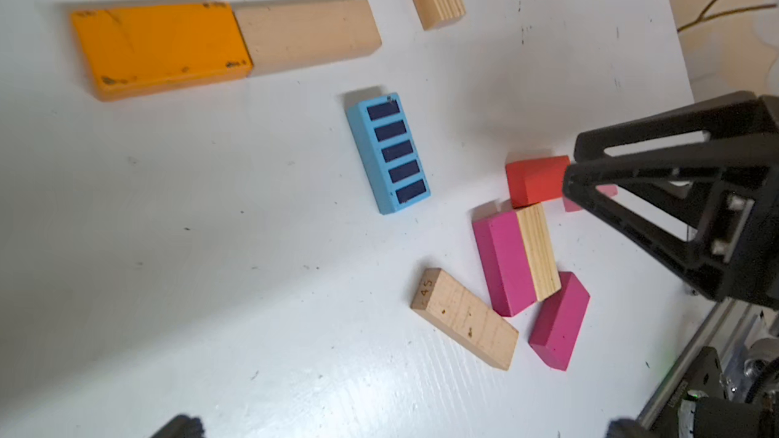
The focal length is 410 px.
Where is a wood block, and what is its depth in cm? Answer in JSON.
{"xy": [447, 304], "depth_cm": 22.7}
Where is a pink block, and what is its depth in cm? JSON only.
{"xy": [562, 312], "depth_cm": 28.6}
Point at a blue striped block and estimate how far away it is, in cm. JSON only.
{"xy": [377, 122], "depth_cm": 21.7}
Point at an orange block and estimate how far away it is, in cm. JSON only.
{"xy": [151, 47], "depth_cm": 15.9}
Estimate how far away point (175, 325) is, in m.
0.16
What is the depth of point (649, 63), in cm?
46.0
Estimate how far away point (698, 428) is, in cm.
36.7
